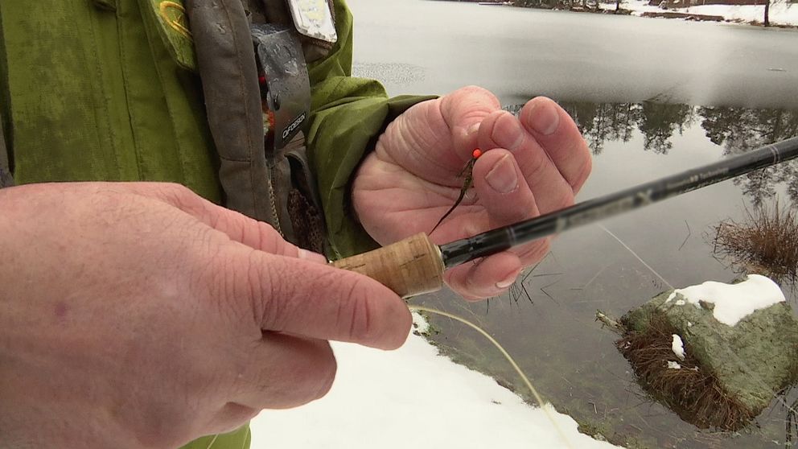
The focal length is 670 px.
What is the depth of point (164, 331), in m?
0.252
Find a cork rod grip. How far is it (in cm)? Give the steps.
Location: (401, 265)
Endpoints: (332, 262), (442, 267)
Size in pixels = sqrt((442 - 332)^2 + (267 - 262)^2) = 110 px
Actual size: about 5.0 cm
Depth = focal length * actual size / size in pixels = 670 * 5.0 / 110 = 30.5 cm
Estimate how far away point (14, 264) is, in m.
0.245
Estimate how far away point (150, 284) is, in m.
0.252
